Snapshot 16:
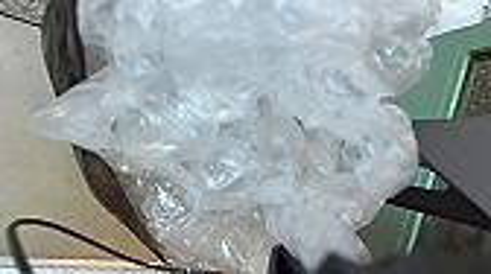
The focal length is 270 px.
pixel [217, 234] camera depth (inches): 6.7
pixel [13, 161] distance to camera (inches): 23.8
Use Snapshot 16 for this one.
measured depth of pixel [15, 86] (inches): 23.8
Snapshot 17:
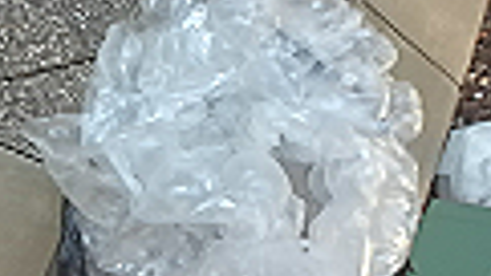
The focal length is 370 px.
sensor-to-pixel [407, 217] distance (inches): 6.7
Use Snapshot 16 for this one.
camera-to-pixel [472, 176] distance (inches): 8.0
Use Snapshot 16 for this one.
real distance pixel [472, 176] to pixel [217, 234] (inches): 7.8
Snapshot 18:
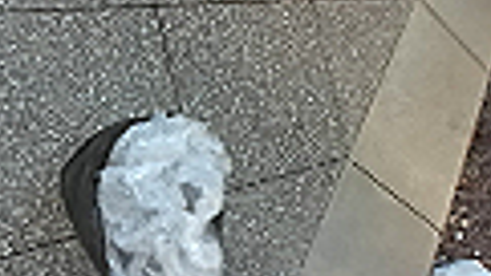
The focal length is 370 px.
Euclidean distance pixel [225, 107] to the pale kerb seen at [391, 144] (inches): 26.1
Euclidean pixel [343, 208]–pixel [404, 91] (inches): 20.9
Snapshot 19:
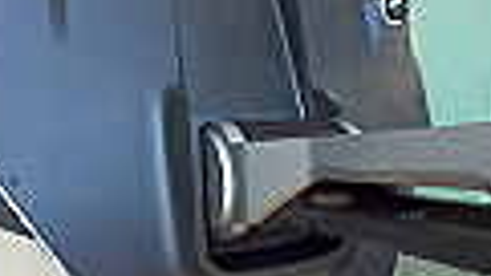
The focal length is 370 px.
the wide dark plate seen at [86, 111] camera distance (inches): 14.7
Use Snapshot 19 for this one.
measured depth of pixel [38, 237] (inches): 13.1
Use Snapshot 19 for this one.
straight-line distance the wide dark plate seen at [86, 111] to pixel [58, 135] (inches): 1.5
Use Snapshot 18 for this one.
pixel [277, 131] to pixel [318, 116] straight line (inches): 6.8
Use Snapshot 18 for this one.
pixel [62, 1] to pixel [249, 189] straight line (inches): 27.7
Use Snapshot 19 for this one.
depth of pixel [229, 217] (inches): 13.7
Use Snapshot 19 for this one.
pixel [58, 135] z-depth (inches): 14.0
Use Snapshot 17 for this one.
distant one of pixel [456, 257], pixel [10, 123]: pixel [456, 257]
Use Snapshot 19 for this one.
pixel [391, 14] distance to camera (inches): 23.9
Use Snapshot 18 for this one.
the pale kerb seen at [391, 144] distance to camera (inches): 54.1
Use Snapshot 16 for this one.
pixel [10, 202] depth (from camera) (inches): 23.7
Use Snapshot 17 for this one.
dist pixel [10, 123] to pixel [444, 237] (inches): 47.8
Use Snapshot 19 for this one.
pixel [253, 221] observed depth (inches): 12.8
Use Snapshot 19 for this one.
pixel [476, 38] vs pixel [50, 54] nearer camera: pixel [50, 54]
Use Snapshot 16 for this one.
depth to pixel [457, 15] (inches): 41.3
